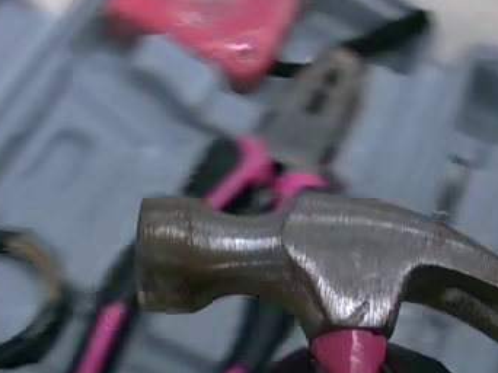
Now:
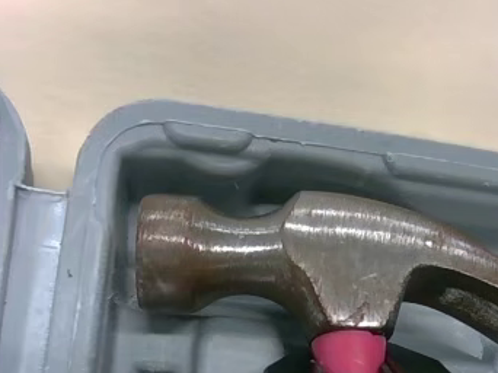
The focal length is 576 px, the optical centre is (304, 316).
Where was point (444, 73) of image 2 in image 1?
out of view
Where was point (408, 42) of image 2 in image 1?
out of view
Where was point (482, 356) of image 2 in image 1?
out of view
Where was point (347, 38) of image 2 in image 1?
out of view
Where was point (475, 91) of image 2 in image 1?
out of view
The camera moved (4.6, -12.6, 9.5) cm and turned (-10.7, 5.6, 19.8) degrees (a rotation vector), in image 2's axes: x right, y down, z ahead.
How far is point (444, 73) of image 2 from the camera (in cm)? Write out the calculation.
Match in image 1: out of view, so can't triangulate
Estimated depth ≈ 13.4 cm
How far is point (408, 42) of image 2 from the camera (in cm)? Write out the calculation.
Match in image 1: out of view, so can't triangulate
Estimated depth ≈ 13.5 cm
